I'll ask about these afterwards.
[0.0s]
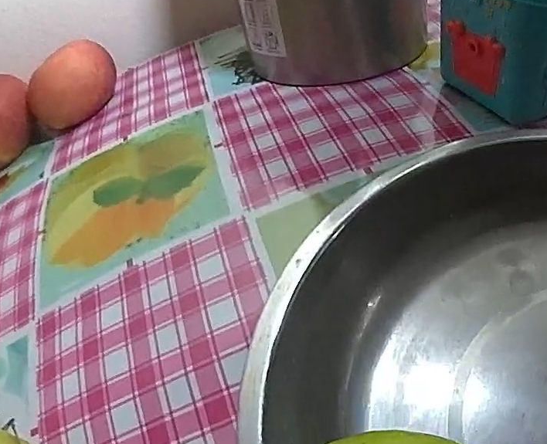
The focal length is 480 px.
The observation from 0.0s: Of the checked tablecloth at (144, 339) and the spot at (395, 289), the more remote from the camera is the checked tablecloth at (144, 339).
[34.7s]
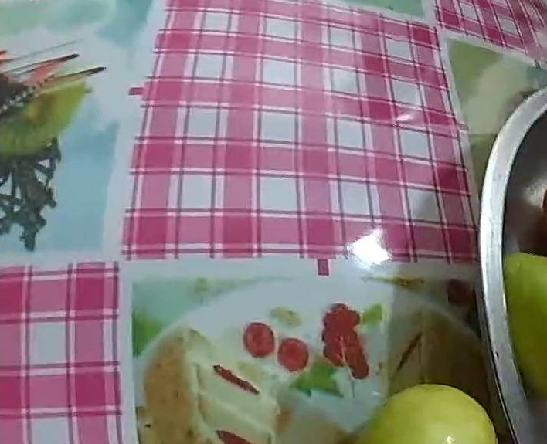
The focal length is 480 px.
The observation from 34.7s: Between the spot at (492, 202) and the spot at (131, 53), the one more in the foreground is the spot at (492, 202).
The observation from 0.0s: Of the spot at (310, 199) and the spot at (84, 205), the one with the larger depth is the spot at (84, 205).
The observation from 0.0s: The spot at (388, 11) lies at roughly 10.7 inches from the camera.
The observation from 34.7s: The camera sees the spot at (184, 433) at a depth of 4.7 inches.
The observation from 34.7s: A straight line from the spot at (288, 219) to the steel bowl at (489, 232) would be 2.4 inches long.
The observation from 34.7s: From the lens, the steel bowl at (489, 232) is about 5.0 inches away.
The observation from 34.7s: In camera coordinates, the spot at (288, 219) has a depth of 6.0 inches.
